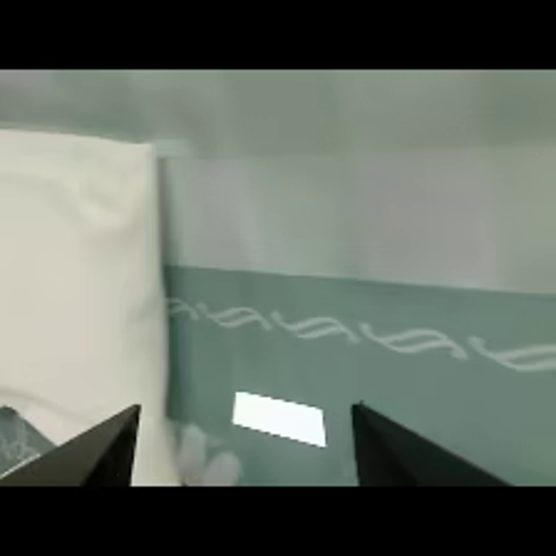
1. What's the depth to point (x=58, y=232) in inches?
11.0 in
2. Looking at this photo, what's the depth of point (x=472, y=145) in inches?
6.3 in
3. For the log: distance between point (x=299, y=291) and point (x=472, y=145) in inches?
3.1 in
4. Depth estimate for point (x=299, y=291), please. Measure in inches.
8.4 in
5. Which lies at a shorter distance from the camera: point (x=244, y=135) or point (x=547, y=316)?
Point (x=547, y=316)
